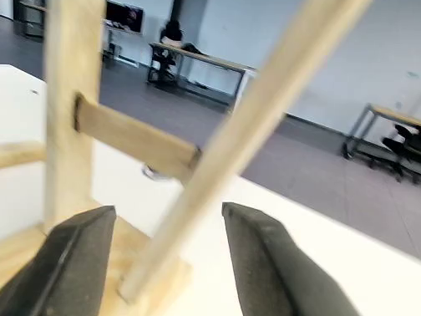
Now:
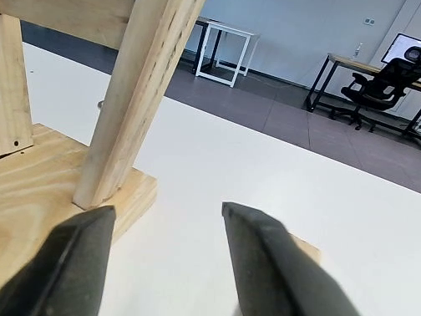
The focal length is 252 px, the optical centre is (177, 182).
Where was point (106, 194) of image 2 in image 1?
[149, 291]
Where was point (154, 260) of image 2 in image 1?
out of view
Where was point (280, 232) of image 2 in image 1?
on the gripper
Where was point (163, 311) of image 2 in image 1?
out of view
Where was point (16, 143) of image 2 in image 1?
hidden
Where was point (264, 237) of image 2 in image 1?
on the gripper
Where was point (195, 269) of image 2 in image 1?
out of view
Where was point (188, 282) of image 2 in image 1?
out of view
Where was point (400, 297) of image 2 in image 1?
out of view
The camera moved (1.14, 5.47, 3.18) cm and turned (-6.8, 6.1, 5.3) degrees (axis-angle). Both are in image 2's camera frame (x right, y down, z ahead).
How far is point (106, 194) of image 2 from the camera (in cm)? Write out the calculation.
Same point in image 1: (149, 291)
Lens distortion: small
With the camera's turn undone = (149, 291) rotated by (6.8, -6.1, -5.3) degrees = (132, 262)
Shift in y = 262 - 194 = 68 px
Pixels from centre = 262 - 182 = 80 px
Depth = (focal length × move down - pixels from centre × move ahead) / shift = (252 × 5.47 - 80 × 3.18) / 68 = (1378.44 - 254.4) / 68 = 1124.04 / 68 = 16.5 cm
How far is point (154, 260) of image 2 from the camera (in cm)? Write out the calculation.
Same point in image 1: out of view, so can't triangulate
Depth ≈ 17.8 cm
